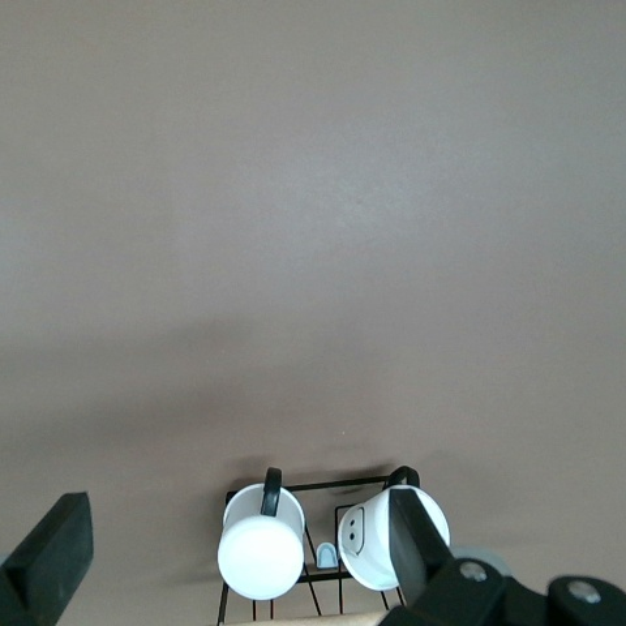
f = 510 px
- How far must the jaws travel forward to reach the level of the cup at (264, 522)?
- It's 320 millimeters.
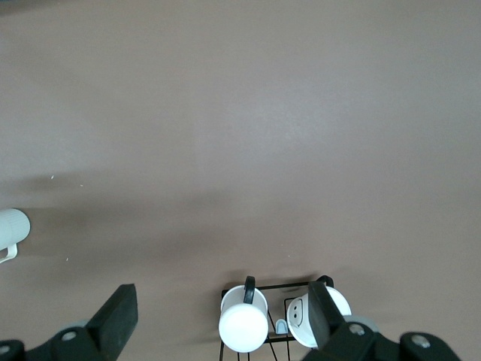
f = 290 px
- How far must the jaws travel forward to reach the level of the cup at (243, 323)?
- It's 314 millimeters.
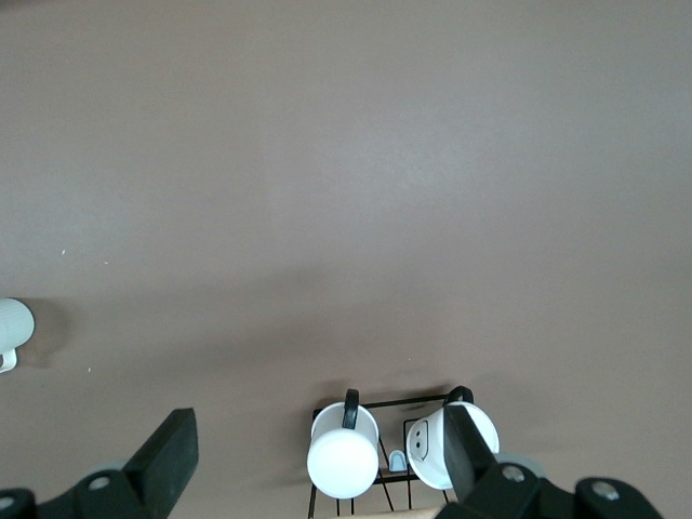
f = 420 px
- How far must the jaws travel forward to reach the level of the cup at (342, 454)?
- It's 314 millimeters.
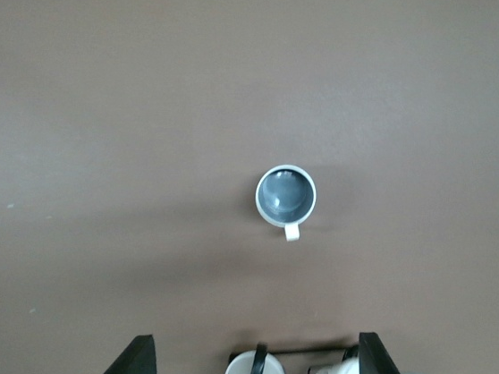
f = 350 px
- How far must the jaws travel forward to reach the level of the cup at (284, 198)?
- It's 386 millimeters.
